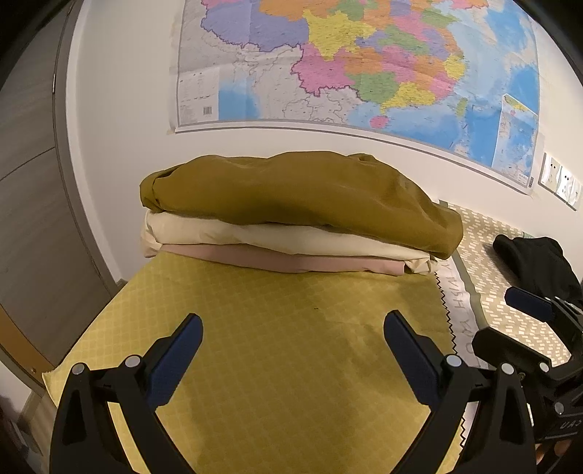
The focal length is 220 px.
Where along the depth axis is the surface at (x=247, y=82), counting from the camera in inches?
15.2
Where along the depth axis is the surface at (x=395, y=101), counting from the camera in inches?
13.3
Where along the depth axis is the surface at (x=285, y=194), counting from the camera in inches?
9.0
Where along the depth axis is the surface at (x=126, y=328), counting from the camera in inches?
6.8
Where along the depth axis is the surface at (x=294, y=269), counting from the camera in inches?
10.0
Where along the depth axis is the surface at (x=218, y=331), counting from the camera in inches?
7.2
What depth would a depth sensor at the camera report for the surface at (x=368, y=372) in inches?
5.9
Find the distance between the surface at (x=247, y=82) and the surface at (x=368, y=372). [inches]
21.6
